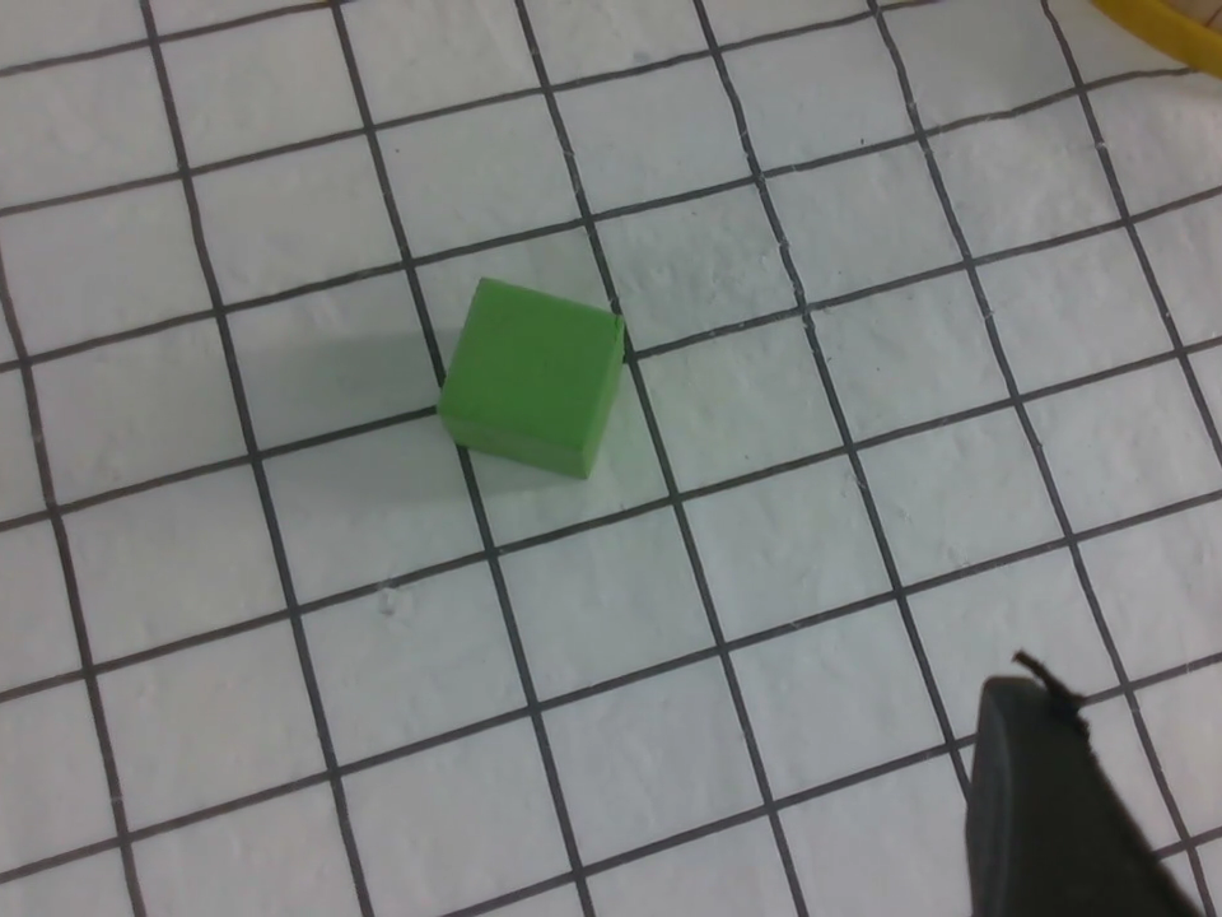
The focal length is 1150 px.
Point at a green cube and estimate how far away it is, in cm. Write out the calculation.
Pixel: (532, 375)
Endpoints: (452, 354), (614, 399)
Apparent size = √((614 - 452)² + (399 - 354)²) = 168 px
Physical size ≈ 3.8 cm
Distance = focal length · physical size / apparent size = 1150 · 3.8 / 168 = 26.0 cm
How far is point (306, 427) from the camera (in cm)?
29.0
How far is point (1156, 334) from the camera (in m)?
0.32
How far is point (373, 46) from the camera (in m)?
0.31
